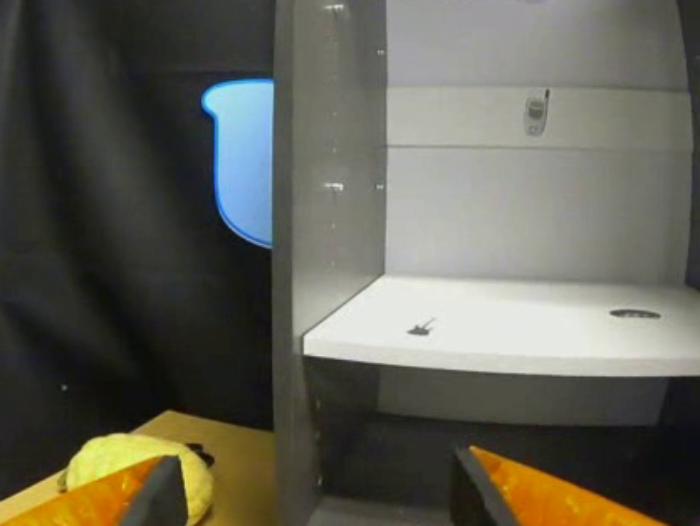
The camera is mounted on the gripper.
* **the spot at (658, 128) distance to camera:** 48 centimetres
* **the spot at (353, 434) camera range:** 53 centimetres
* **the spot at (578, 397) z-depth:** 57 centimetres
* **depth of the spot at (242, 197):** 77 centimetres
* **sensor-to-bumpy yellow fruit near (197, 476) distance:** 47 centimetres
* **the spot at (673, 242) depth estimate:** 50 centimetres
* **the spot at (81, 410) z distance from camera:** 87 centimetres
